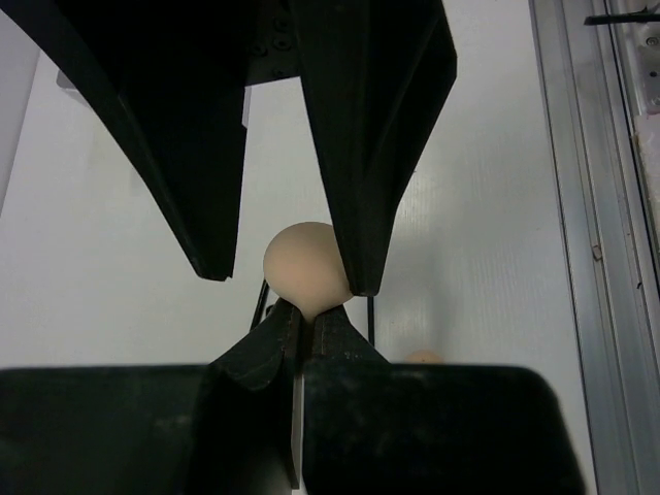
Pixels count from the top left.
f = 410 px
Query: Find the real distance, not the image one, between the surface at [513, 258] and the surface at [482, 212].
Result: Just about 5 cm.
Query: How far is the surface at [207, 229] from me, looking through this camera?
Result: Roughly 14 cm from the viewpoint.
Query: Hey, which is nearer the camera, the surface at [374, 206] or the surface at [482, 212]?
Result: Pretty sure it's the surface at [374, 206].
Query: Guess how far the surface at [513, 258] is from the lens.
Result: The depth is 38 cm.
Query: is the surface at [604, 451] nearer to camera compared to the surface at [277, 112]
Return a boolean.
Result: True
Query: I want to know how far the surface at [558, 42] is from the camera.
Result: 43 cm, roughly.
